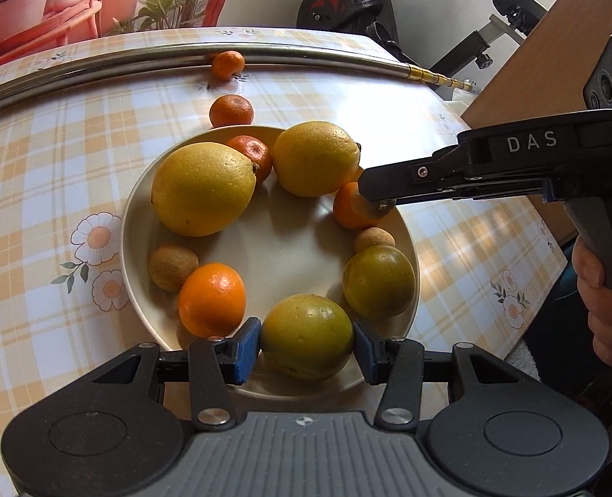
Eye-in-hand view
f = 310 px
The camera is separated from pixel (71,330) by 5.3 inches.
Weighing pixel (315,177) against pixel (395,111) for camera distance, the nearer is pixel (315,177).
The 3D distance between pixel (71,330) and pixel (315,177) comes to 7.2 inches.
